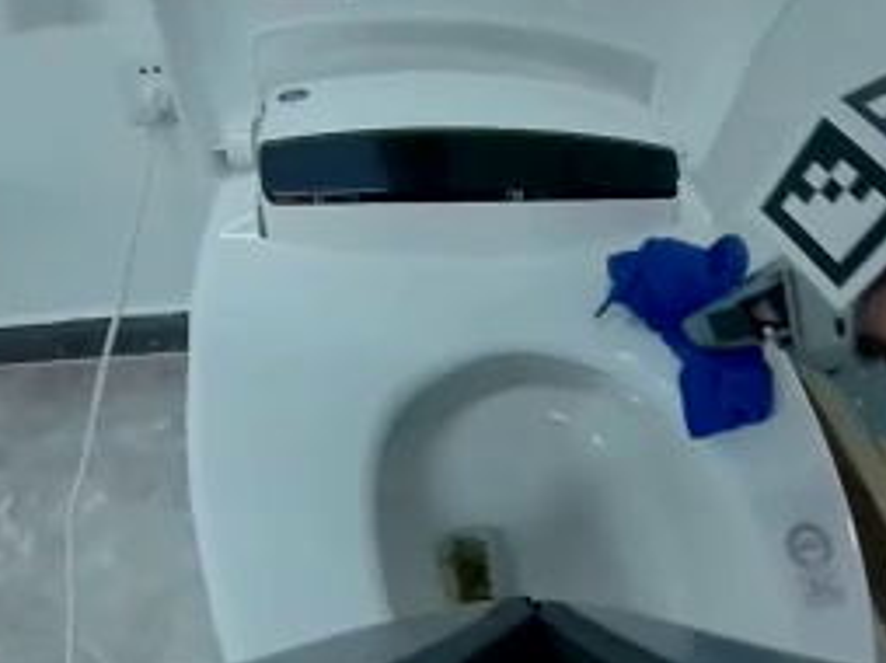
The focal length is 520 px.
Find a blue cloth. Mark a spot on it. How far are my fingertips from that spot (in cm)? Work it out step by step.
Where the fingertips would meet: pixel (559, 586), depth ≈ 11.0 cm
Blue cloth: pixel (661, 280), depth ≈ 32.7 cm
Ahead = object depth − fingertip depth = 32.7 − 11.0 = 21.7 cm
Right of the fingertips ≈ 8.0 cm
Down from the fingertips ≈ -9.4 cm
Distance = √(ahead² + right² + down²) = √(21.7² + 8.0² + (-9.4)²) = 25.0 cm
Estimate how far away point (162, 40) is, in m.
0.239
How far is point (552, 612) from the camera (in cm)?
10.0
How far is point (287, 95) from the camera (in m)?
0.332
